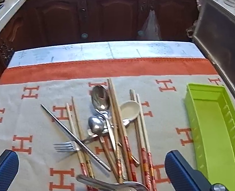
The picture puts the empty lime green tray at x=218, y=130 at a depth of 35.7 cm.
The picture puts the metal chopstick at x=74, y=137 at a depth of 32.4 cm.
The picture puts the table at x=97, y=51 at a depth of 53.7 cm.
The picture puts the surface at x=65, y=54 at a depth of 52.2 cm.
